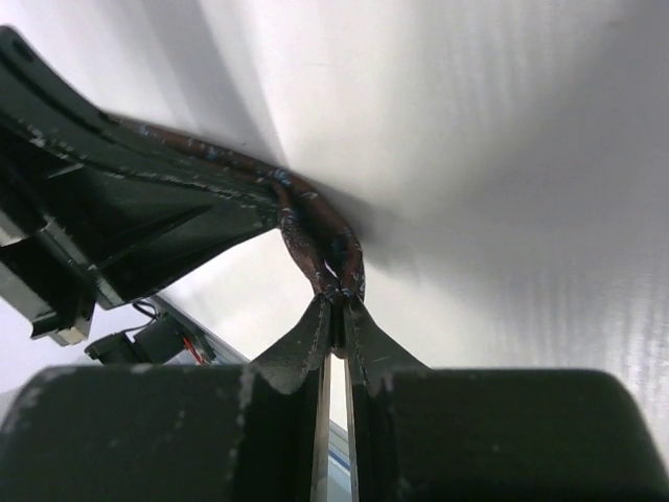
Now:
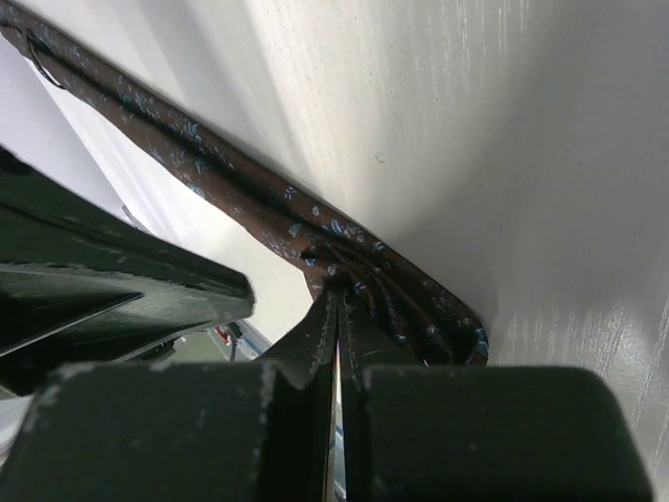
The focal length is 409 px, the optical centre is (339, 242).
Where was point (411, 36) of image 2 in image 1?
[247, 83]
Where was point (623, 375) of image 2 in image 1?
[373, 248]
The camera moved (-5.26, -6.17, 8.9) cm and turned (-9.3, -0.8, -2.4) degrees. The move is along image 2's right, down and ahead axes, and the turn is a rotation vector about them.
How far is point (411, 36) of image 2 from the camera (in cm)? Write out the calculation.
In image 1: (247, 83)
Lens distortion: small
With the camera's turn undone = (247, 83) rotated by (9.3, 0.8, 2.4) degrees = (254, -3)
Disparity in x = 254 - 411 = -157 px
Pixels from centre = 254 - 339 = -85 px
Depth = (focal length * move right - pixels from centre * move ahead) / disparity = (409 * (-5.26) - (-85) * 8.9) / (-157) = (-2151.34 - (-756.5)) / (-157) = -1394.84 / (-157) = 8.9 cm
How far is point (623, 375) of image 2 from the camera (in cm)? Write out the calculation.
In image 1: (373, 248)
Lens distortion: too large to triangulate
Estimated depth ~ 10.1 cm
